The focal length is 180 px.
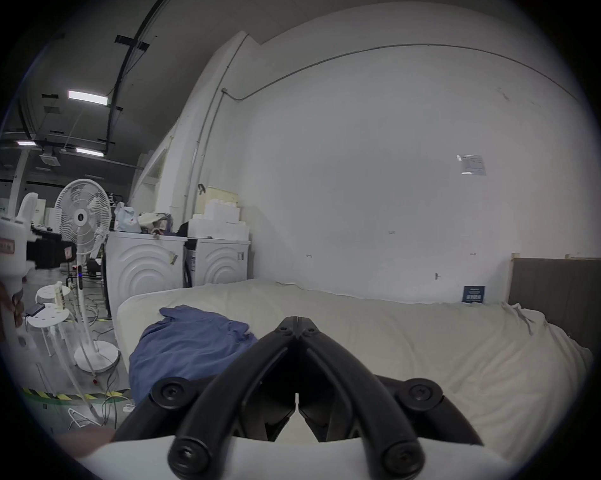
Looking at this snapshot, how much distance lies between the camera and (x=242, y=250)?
1600 millimetres

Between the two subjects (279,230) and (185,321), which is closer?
(185,321)

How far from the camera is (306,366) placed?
7.7 cm

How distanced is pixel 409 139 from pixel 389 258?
92.6 cm

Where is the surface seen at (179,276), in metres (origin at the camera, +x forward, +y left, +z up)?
(1.067, 0.856, -0.258)

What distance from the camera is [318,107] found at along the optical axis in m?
1.506

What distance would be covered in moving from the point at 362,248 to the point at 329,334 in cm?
78.8

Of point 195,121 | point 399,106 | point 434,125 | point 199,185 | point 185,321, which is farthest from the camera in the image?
point 195,121

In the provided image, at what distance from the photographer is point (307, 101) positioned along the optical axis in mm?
1586

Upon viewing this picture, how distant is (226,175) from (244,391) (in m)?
2.527

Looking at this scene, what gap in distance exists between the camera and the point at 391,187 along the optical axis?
115.5 cm

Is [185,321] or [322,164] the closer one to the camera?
[185,321]

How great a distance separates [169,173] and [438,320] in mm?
2962

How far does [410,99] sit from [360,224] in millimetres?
1223

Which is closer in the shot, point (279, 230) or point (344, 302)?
point (344, 302)

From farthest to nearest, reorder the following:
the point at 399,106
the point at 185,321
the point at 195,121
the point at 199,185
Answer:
the point at 195,121 → the point at 199,185 → the point at 399,106 → the point at 185,321

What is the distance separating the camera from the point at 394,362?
391 mm

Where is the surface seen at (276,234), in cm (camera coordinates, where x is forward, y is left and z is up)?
(166.5, 22.4, 5.2)

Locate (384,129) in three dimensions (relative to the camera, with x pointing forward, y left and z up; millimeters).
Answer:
(1177, -677, 893)

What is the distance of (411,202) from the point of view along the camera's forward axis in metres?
1.080

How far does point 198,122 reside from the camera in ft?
6.007

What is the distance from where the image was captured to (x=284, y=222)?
1.619m

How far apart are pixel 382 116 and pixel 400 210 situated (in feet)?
2.736
